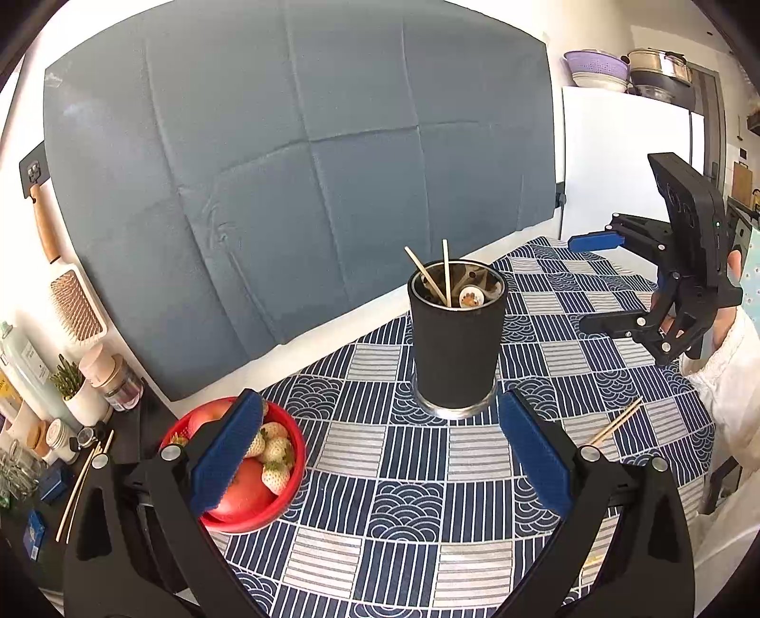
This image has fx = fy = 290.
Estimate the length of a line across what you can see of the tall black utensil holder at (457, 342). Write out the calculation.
True size: about 9.6 cm
Edges: (413, 342), (500, 337)
Apparent size = sqrt((500 - 413)^2 + (342 - 337)^2) = 87 px
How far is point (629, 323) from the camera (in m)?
0.147
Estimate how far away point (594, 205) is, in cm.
75.3
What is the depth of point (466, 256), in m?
0.670
